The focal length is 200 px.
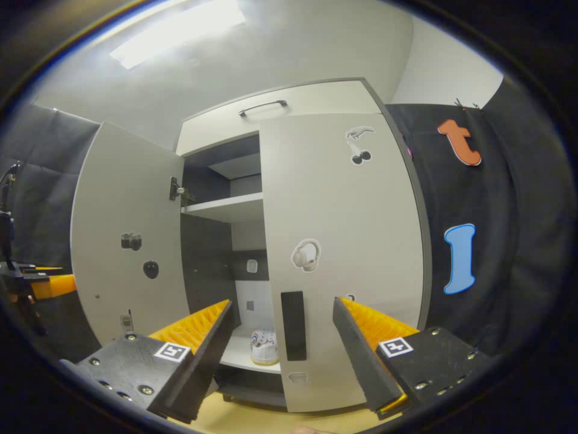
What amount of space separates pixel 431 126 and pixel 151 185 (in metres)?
1.048

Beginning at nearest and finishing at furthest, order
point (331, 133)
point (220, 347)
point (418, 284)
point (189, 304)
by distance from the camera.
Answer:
point (220, 347), point (418, 284), point (331, 133), point (189, 304)

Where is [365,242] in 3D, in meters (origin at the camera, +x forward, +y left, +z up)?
(0.284, -0.119, -0.044)

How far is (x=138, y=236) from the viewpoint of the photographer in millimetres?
296

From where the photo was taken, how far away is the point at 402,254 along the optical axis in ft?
0.884

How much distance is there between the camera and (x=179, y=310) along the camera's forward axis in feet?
1.143

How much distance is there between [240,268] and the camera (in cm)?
65.3

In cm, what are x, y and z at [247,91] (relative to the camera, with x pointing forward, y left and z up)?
(159.9, 40.8, 148.3)

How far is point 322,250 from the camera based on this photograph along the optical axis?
291 mm

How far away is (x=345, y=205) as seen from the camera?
0.298 m

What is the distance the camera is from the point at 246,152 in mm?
470

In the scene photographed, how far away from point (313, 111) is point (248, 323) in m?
0.768

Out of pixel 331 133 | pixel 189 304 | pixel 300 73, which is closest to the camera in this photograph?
pixel 331 133

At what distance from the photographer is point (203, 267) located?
494mm

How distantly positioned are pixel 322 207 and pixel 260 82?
1.949 metres

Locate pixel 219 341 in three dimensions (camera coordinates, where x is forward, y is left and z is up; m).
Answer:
(0.097, 0.044, -0.092)

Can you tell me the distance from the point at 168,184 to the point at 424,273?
21.96 inches

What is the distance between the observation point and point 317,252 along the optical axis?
11.46 inches

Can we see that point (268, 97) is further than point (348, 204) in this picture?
Yes

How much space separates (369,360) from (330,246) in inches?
9.02

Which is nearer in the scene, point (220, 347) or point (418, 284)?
point (220, 347)

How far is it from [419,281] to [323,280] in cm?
16.4

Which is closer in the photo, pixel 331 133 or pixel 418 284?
pixel 418 284
